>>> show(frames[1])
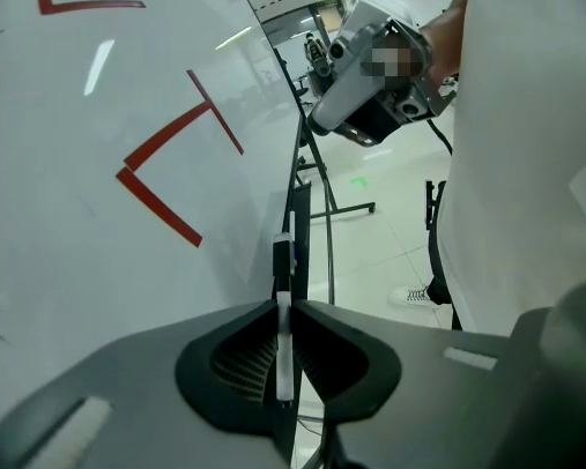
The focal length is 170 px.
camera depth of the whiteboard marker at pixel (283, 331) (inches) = 4.3
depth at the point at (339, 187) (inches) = 62.1
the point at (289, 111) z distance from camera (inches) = 19.8
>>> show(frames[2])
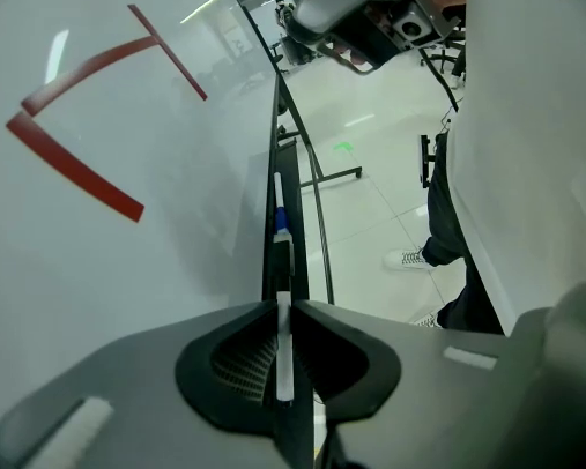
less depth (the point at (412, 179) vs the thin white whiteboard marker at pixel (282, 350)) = thin white whiteboard marker at pixel (282, 350)
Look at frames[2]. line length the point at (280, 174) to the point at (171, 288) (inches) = 8.5
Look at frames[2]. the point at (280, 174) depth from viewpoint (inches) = 10.1
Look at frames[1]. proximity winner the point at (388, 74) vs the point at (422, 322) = point at (388, 74)
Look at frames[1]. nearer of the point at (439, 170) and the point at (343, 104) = point at (343, 104)
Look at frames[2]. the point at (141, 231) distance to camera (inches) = 2.9
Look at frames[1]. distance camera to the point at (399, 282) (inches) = 35.0
